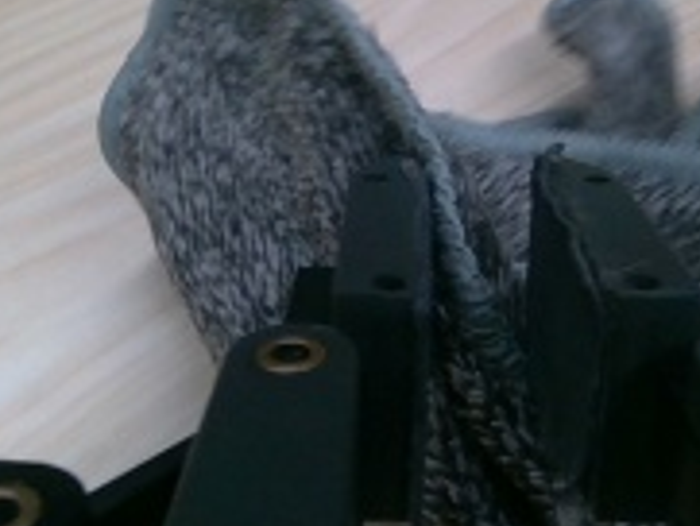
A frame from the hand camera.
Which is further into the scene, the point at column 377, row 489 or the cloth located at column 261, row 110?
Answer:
The cloth located at column 261, row 110.
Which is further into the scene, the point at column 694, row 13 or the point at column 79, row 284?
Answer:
The point at column 694, row 13.
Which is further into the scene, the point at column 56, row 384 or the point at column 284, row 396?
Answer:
The point at column 56, row 384.
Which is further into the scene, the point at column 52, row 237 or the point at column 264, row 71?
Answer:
The point at column 52, row 237.
